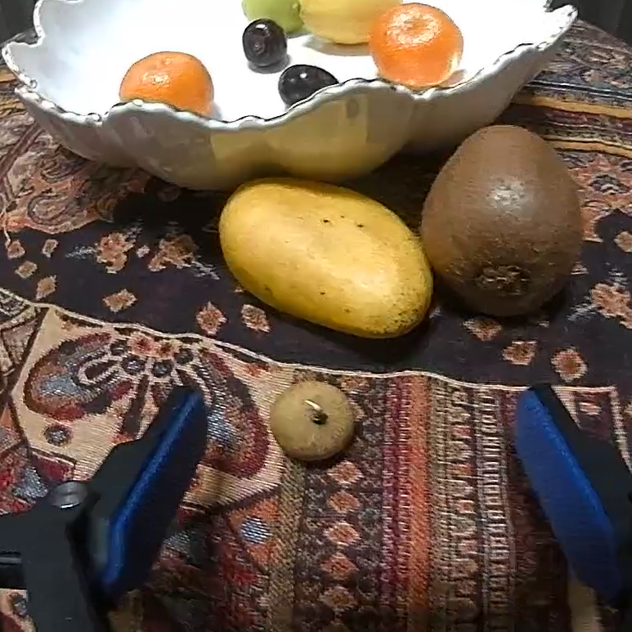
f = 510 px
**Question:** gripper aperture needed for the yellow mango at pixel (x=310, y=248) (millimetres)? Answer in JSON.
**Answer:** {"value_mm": 45}

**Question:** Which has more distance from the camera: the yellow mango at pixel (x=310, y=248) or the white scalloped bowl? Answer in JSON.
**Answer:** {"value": "white scalloped bowl"}

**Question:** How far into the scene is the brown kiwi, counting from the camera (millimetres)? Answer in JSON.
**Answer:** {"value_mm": 138}

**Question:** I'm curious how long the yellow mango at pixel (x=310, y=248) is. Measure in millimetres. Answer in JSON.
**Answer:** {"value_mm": 72}

